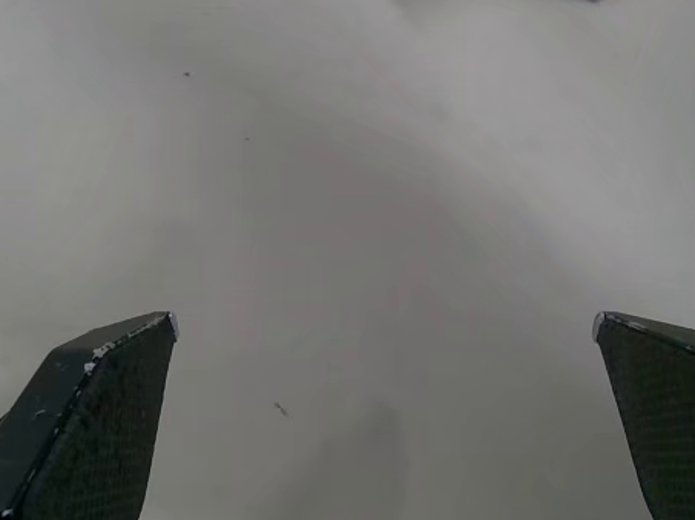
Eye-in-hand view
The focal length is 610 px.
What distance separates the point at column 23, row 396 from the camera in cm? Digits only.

6.6

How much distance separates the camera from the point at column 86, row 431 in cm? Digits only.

6.5

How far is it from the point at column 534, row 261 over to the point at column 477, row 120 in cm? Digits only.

4.3

